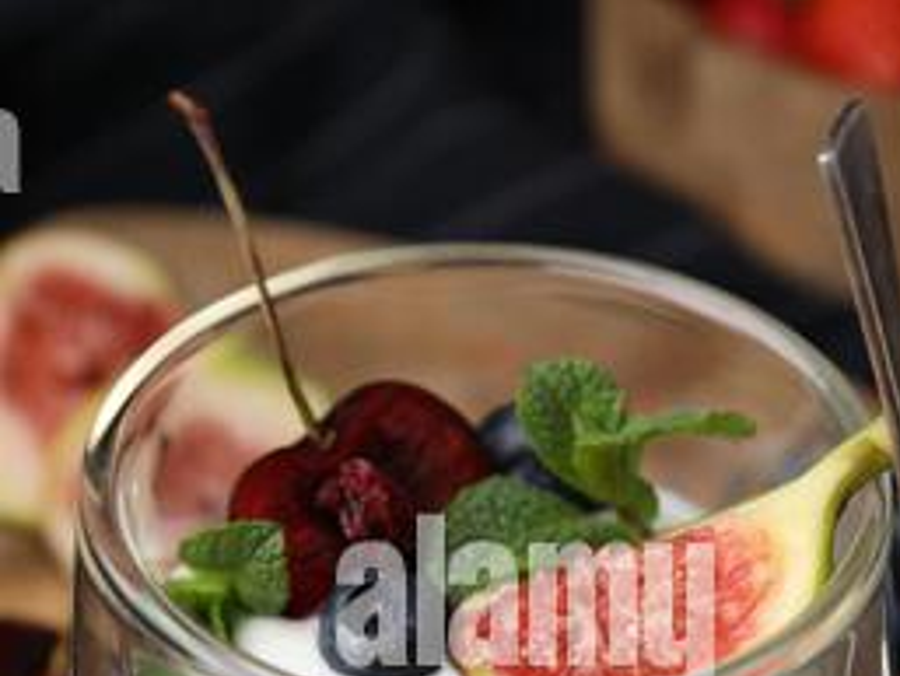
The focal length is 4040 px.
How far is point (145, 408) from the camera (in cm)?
43.9
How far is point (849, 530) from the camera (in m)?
0.42
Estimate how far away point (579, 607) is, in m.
0.41
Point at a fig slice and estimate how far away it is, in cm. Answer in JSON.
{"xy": [740, 604], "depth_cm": 41.4}
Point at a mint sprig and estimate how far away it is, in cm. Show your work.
Location: (607, 436)
Endpoints: (520, 401), (747, 436)
Apparent span = √((747 - 520)² + (436 - 401)²) = 230 px
Real span ≈ 2.4 cm
Depth = focal length · real span / apparent span = 4040 · 2.4 / 230 = 42.2 cm
